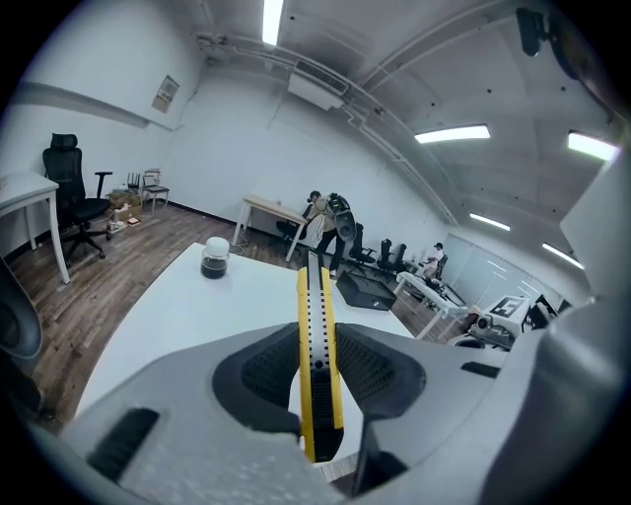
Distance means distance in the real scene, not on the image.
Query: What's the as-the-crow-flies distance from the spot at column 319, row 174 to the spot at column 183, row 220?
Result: About 265 cm
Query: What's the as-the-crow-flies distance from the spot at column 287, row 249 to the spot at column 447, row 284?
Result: About 277 cm
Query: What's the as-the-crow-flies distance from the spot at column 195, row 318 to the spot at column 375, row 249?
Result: About 419 cm
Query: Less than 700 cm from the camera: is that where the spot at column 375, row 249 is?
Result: Yes
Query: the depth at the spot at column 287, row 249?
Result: About 288 cm
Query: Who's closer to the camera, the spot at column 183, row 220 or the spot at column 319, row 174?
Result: The spot at column 183, row 220
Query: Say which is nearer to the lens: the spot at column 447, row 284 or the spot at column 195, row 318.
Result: The spot at column 195, row 318
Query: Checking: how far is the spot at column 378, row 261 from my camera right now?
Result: About 384 cm
